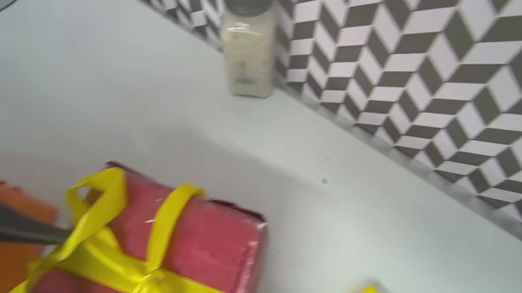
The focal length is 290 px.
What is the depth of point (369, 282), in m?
0.280
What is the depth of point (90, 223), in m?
0.208
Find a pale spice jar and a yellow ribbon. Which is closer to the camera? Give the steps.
Pale spice jar: at (248, 35), depth ≈ 28.8 cm
Yellow ribbon: at (91, 256), depth ≈ 20.3 cm
Depths: 20.3 < 28.8
Closer to the camera: yellow ribbon
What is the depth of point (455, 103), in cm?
27.3
